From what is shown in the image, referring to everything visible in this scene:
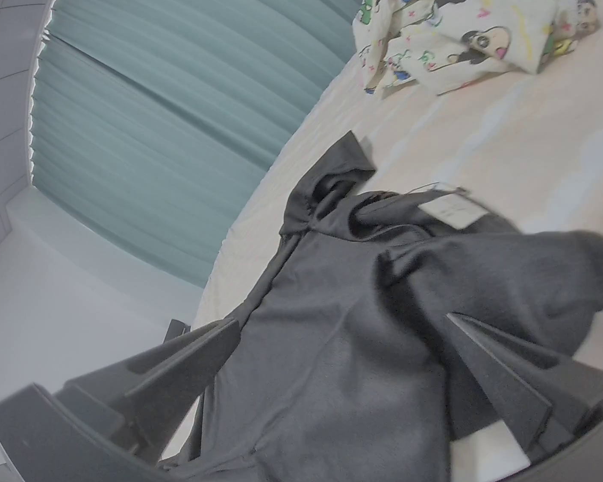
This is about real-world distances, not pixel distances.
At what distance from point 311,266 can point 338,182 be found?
0.304ft

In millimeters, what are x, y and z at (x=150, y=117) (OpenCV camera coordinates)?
(-1132, -843, 1308)

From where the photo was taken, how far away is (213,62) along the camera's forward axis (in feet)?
3.572

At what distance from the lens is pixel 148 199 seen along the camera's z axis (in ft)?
5.826

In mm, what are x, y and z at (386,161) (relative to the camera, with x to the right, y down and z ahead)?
(84, -79, 200)

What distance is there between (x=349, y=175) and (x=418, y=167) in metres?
0.072

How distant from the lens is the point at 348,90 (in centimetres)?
49.4

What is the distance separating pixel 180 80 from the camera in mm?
1153

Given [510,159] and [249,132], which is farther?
[249,132]

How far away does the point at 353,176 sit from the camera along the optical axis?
0.210 m

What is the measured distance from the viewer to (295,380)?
0.179 m

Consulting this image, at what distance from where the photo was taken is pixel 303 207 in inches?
9.69

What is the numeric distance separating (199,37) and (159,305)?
2382 millimetres

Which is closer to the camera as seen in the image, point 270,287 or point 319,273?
point 319,273

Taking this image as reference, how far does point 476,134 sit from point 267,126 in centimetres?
148.5

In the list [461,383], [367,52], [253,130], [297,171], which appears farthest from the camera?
[253,130]

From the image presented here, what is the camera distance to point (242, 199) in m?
1.762

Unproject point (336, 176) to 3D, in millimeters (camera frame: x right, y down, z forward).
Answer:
(34, -63, 210)

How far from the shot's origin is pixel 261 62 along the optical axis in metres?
1.100

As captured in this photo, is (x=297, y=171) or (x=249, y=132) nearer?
(x=297, y=171)

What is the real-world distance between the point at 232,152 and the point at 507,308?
5.509ft

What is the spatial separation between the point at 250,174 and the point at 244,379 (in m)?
1.538

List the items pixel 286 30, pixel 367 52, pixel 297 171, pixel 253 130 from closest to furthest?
pixel 367 52, pixel 297 171, pixel 286 30, pixel 253 130
